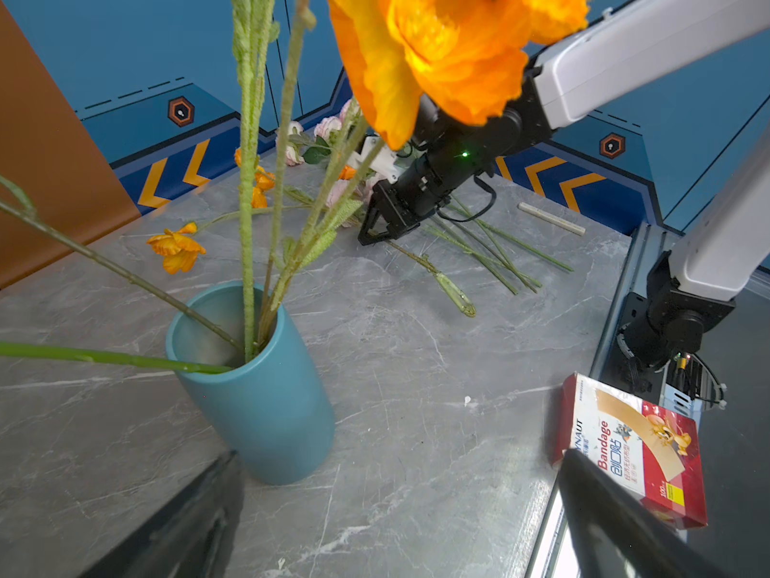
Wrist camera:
### If the gripper moved a little to the right in this view, would it get closer to the vase?
no

### Looking at this photo's reflection in a mirror, which side of the picture is the vase on, left or right?
right

